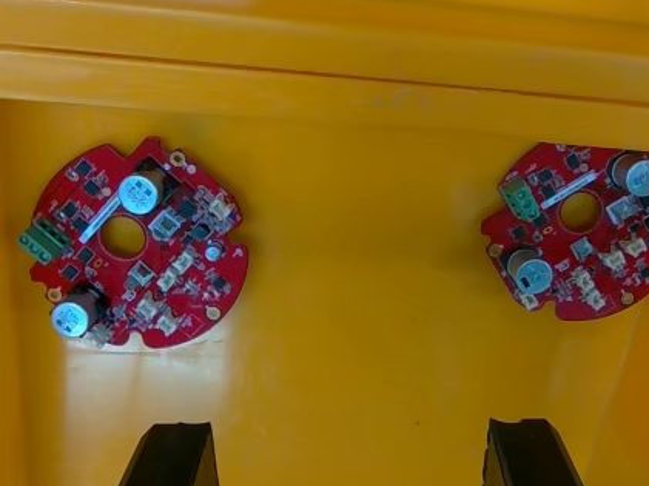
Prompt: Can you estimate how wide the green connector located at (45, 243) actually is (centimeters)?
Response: 1.7 cm

